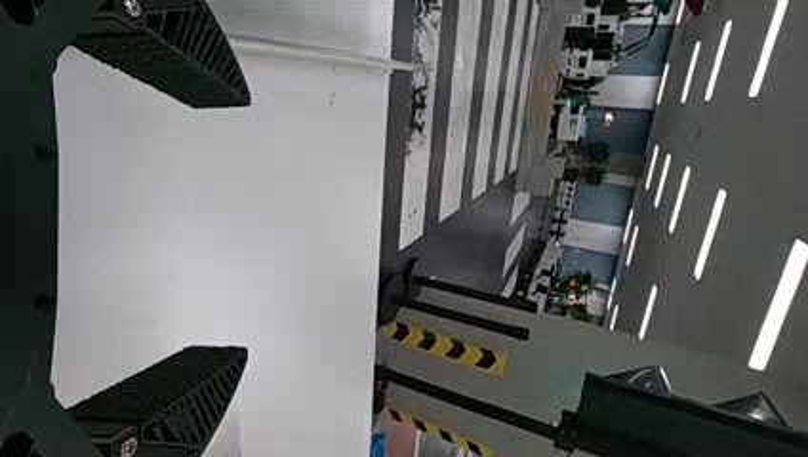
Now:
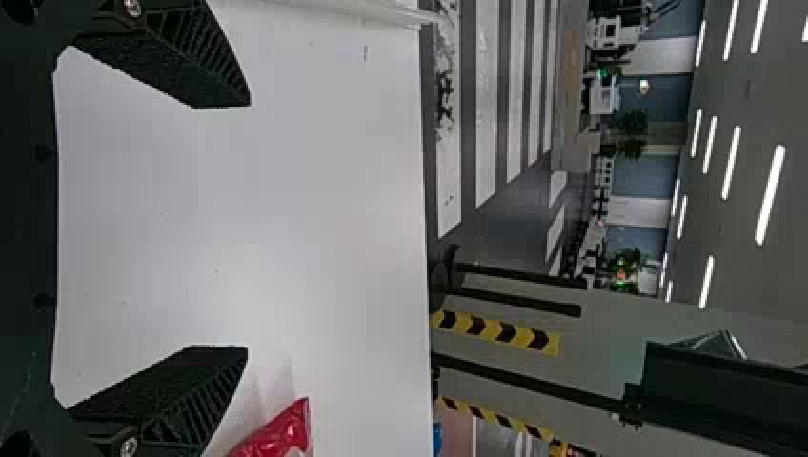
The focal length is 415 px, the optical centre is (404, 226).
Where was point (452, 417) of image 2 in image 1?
[396, 428]
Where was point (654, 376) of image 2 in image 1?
[589, 405]
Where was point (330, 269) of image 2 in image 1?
[276, 310]
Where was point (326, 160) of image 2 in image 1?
[282, 204]
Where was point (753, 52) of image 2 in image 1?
[707, 100]
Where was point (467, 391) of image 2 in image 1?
[411, 406]
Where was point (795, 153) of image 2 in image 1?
[735, 198]
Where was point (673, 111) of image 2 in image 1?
[633, 144]
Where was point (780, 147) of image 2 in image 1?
[722, 191]
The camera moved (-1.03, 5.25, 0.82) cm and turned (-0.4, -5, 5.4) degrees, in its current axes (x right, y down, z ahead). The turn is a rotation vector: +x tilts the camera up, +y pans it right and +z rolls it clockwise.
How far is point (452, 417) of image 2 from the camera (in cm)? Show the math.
Same point in image 1: (396, 428)
Lens distortion: small
Corrected for the turn = (396, 428) rotated by (0.4, 5, -5.4) degrees = (451, 423)
Parallax in y = 423 - 417 = 6 px, too small to triangulate
Estimated depth: about 328.4 cm
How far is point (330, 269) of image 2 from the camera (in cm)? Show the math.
Same point in image 1: (276, 310)
Lens distortion: small
Corrected for the turn = (276, 310) rotated by (0.4, 5, -5.4) degrees = (323, 315)
Parallax in y = 315 - 269 = 46 px
Pixels from centre = 315 - 226 = 89 px
Depth = (focal length * move down - pixels from centre * move ahead) / parallax = (415 * 5.25 - 89 * 0.82) / 46 = (2178.75 - 72.98) / 46 = 2105.77 / 46 = 45.8 cm
